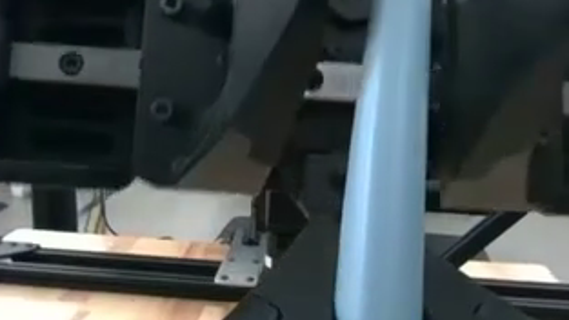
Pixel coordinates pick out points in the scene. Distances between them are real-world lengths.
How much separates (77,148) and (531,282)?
27.27 inches

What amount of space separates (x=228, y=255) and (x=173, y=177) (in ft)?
2.087

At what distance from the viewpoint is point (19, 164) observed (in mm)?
154

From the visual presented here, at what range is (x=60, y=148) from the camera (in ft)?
0.527

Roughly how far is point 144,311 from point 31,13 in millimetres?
534

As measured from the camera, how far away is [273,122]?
0.335 feet

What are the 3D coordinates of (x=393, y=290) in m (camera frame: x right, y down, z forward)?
(0.013, 0.016, 0.071)

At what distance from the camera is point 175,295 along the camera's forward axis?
0.684 m

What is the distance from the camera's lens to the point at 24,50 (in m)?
0.153

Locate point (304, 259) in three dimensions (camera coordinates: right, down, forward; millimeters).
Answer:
(3, 14, 86)

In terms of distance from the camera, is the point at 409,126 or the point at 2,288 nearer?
the point at 409,126

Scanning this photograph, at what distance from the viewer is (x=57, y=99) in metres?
0.159

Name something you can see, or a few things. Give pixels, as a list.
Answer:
- light-blue spoon (377, 173)

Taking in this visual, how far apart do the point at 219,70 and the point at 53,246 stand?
2.362ft

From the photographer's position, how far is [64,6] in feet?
0.521

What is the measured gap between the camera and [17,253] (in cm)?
74.0

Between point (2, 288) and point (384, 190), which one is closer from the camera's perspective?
point (384, 190)
